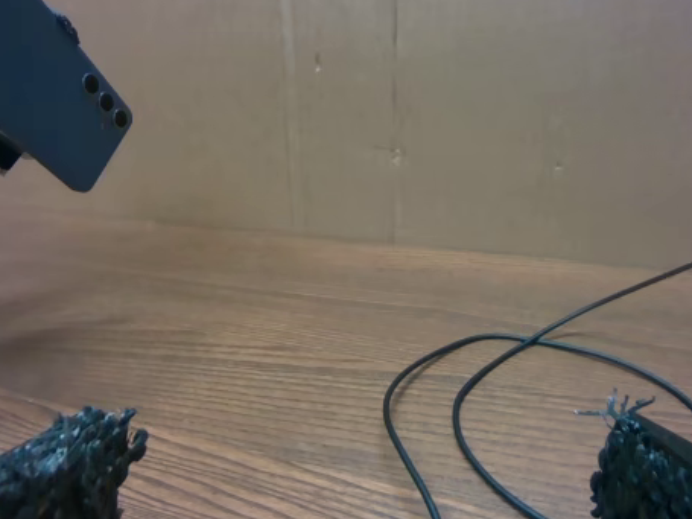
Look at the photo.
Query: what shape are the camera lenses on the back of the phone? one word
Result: Round
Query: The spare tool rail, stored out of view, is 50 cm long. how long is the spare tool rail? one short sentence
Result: The spare tool rail is 50 cm long.
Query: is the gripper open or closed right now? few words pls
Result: Open, jaws wide apart
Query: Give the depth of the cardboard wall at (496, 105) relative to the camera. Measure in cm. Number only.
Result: 54.4
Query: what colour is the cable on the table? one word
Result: Black
